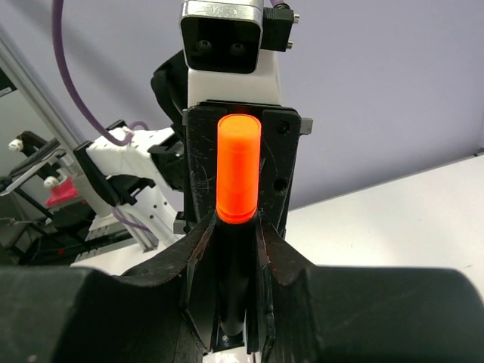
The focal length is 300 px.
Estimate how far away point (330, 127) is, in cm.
77.0
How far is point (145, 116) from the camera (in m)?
0.70
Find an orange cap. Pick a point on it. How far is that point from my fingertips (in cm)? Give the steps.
Where the fingertips would meet: pixel (236, 217), depth ≈ 14.9 cm
Orange cap: pixel (239, 130), depth ≈ 10.1 cm
Forward = object depth - fingertip depth = 10.1 - 14.9 = -4.8 cm
Right of the fingertips ≈ 0.3 cm
Down from the fingertips ≈ -3.6 cm
Distance = sqrt(forward^2 + right^2 + down^2) = sqrt((-4.8)^2 + 0.3^2 + (-3.6)^2) = 6.0 cm
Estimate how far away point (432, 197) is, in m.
0.73
